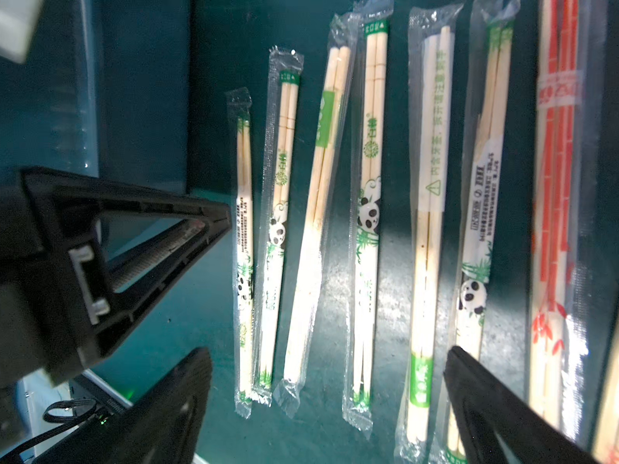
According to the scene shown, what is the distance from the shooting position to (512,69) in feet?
0.343

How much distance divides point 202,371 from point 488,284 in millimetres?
129

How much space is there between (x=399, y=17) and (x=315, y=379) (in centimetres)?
20.5

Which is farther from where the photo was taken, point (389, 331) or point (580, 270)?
point (389, 331)

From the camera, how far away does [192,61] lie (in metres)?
0.185

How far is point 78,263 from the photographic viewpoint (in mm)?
91

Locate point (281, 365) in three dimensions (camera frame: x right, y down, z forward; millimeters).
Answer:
(-20, 92, 197)

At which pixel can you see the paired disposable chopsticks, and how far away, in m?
(369,200), 0.140 m

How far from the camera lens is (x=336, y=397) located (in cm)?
17.7

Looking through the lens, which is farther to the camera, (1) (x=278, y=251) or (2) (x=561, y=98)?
(1) (x=278, y=251)

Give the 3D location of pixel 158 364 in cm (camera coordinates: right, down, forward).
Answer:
(-14.9, 12.3, 27.2)

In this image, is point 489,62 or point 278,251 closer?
point 489,62

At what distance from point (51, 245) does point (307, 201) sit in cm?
11.3

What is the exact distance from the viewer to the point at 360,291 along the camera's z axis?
150mm

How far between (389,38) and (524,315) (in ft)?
0.461

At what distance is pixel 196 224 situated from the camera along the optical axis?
0.459 ft

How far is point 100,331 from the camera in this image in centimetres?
9.9

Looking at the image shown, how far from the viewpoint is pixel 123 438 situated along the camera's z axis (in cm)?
6.1
